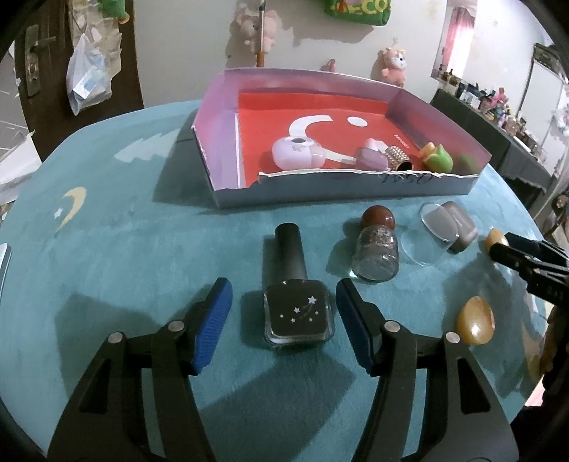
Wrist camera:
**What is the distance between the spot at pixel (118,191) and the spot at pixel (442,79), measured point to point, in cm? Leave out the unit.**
173.8

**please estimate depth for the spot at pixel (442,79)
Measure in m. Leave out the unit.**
0.920

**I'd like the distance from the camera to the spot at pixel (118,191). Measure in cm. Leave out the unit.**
17.2

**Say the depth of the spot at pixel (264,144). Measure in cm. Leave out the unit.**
23.0

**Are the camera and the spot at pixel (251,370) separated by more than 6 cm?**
yes

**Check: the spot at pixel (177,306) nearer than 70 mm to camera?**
no

